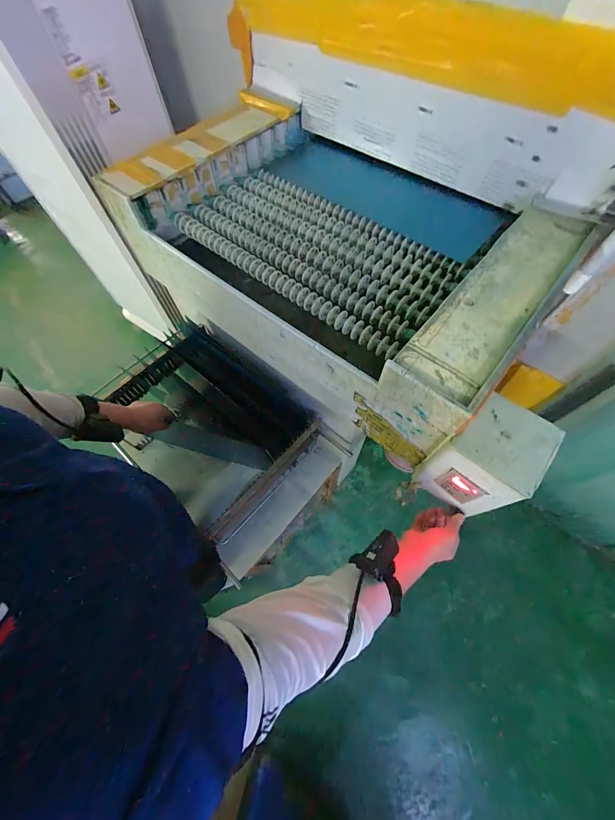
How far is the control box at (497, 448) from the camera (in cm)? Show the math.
Opposite edges: (530, 411), (466, 517)
Real size ≈ 22.0 cm
Size in pixels = √((530 − 466)² + (517 − 411)²) = 124 px
Focal length ≈ 310 px
Depth = focal length × real size / size in pixels = 310 × 22.0 / 124 = 55.0 cm
